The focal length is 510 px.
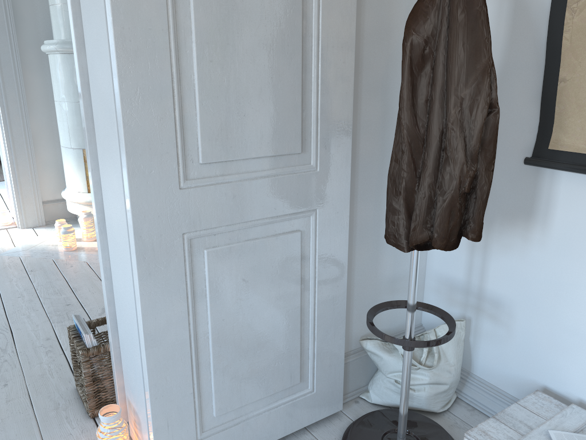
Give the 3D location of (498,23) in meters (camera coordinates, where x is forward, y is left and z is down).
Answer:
(1.56, -0.63, -0.63)

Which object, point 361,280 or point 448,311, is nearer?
point 361,280

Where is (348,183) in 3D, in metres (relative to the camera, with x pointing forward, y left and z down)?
(1.53, -0.17, -0.14)

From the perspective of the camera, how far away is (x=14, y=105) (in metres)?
3.64

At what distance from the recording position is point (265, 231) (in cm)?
141

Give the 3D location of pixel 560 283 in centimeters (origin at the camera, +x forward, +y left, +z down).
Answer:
(154, -81, 16)

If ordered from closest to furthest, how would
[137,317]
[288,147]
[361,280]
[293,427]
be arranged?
[137,317] < [288,147] < [293,427] < [361,280]

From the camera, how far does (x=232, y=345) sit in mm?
1437

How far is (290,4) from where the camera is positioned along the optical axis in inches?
50.2

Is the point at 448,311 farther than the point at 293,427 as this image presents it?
Yes

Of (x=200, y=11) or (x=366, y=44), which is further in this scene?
(x=366, y=44)

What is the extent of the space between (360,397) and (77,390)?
1058mm

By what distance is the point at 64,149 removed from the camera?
11.9 feet

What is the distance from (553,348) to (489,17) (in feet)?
3.45

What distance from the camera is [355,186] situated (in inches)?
65.6

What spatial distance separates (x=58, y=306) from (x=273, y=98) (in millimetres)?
1885

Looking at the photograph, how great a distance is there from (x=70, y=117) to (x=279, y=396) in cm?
273

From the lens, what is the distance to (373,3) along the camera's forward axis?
60.0 inches

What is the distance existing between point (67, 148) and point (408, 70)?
10.1ft

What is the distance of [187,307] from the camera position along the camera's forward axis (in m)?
1.33

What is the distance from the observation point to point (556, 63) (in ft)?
4.63

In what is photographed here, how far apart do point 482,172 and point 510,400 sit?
3.13ft

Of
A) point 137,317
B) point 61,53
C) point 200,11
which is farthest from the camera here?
point 61,53
